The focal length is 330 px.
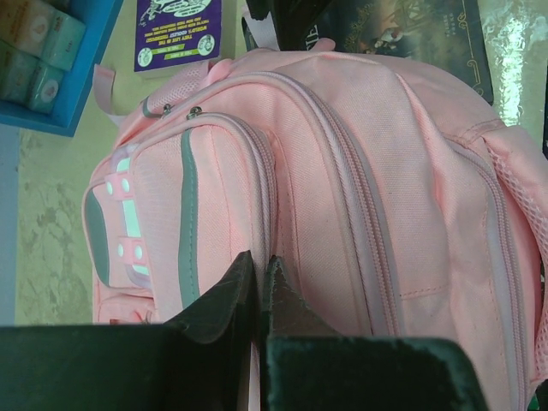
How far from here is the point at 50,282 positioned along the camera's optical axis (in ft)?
1.68

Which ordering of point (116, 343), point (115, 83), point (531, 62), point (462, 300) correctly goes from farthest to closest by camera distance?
point (115, 83) → point (531, 62) → point (462, 300) → point (116, 343)

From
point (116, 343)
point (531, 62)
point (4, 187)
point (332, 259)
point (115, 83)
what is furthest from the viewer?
point (4, 187)

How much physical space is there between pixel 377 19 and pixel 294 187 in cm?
23.4

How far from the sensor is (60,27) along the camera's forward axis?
1.445 ft

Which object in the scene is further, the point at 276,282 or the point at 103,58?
the point at 103,58

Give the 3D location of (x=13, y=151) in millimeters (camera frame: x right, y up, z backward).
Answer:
(-442, 93, -547)

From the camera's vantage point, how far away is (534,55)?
0.27m

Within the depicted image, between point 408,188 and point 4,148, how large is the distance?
0.66 metres

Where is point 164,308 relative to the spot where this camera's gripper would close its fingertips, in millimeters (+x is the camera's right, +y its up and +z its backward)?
(-49, -26, -18)

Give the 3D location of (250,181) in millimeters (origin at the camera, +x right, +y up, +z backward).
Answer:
(-12, 11, -139)

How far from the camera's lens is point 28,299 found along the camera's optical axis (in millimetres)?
533

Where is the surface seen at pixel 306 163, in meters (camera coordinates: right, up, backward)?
(0.012, 0.019, -0.147)

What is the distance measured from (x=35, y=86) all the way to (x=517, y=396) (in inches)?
23.86

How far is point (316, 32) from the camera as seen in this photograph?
320mm

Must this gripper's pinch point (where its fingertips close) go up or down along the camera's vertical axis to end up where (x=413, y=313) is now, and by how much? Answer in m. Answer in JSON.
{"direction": "down", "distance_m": 0.023}

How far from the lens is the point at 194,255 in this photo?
0.16 m

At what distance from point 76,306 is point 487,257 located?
1.743ft

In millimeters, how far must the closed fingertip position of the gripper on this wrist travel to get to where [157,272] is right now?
59

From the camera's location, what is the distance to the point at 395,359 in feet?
0.10

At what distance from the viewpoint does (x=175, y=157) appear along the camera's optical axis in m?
0.16

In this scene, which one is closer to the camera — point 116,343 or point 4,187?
point 116,343

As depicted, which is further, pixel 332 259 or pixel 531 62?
pixel 531 62

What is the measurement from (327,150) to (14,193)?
2.003 feet

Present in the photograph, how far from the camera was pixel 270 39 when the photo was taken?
0.33m

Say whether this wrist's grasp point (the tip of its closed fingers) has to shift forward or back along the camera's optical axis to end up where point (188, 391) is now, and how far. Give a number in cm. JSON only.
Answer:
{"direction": "back", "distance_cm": 10.5}

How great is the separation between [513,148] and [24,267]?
2.170 ft
